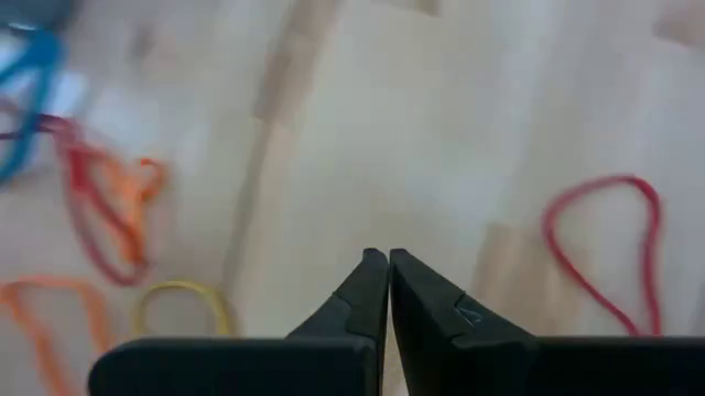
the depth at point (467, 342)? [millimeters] Close to 54 millimeters.
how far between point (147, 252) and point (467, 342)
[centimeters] Roughly 15.1 centimeters in a straight line.
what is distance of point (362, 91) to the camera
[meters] 0.154 meters from the camera.
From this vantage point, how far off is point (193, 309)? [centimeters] Its depth is about 15.5 centimeters.
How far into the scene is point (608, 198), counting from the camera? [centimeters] Close to 14.4 centimeters.
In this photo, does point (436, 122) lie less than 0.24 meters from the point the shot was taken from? yes
